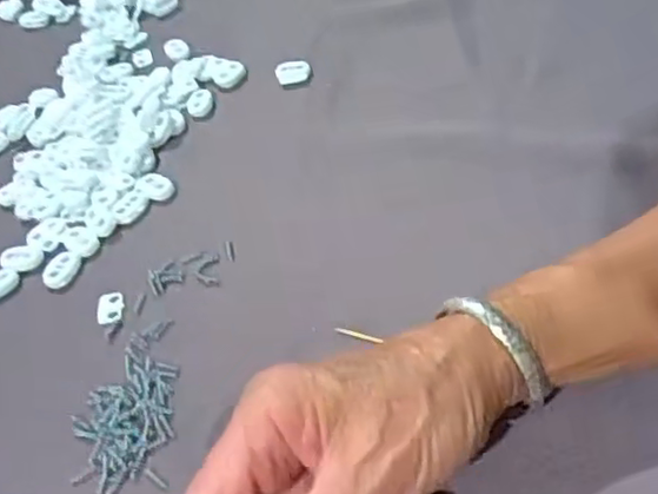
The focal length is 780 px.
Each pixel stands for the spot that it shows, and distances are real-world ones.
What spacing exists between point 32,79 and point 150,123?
11.5cm

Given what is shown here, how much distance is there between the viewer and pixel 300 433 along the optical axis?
25.5 cm

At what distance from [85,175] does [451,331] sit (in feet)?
0.908

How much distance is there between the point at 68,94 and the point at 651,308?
0.388m

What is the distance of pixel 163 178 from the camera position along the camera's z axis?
1.491 feet

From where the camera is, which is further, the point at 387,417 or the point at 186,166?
the point at 186,166

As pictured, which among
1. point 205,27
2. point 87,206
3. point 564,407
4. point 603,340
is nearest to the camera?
point 603,340

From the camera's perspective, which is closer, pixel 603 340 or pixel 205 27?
pixel 603 340

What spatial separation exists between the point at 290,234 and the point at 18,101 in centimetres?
22.9

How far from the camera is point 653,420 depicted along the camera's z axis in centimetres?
30.7

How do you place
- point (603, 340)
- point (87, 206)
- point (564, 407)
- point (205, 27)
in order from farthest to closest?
1. point (205, 27)
2. point (87, 206)
3. point (564, 407)
4. point (603, 340)

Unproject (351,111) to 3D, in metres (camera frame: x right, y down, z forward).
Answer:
(0.014, -0.083, 0.483)

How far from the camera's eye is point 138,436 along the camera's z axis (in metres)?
0.346

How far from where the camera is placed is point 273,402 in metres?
0.257

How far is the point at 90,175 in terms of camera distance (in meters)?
0.469

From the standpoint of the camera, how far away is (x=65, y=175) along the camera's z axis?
0.474 m

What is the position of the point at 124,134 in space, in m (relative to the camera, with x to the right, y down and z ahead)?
(-0.121, -0.066, 0.489)

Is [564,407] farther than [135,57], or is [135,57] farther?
[135,57]

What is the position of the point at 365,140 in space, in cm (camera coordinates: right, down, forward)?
(2.2, -6.2, 46.3)

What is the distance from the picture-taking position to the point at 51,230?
44.9 centimetres

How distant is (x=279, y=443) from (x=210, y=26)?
37.1cm

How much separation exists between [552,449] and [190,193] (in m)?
0.252

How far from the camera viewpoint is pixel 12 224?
1.538ft
